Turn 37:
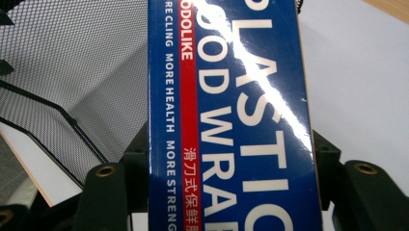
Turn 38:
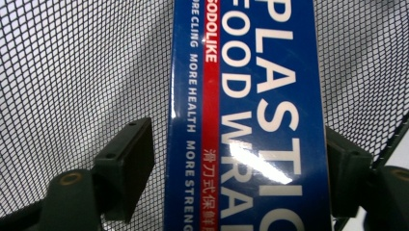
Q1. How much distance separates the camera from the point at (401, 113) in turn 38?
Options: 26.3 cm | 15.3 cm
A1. 15.3 cm

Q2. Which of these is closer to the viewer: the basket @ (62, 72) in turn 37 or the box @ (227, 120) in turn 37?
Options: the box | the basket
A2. the box

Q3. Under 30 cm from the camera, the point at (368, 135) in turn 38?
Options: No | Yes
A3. Yes

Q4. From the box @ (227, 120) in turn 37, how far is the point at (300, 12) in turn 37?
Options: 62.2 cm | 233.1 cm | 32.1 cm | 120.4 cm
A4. 32.1 cm

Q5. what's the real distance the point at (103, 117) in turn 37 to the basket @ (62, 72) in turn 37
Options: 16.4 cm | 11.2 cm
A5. 11.2 cm

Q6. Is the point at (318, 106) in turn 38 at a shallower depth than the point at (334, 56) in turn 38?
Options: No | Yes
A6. Yes

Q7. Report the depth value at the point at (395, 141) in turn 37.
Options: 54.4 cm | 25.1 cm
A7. 25.1 cm

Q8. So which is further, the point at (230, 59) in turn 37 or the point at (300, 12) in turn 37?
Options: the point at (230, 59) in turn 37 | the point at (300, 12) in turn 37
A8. the point at (300, 12) in turn 37

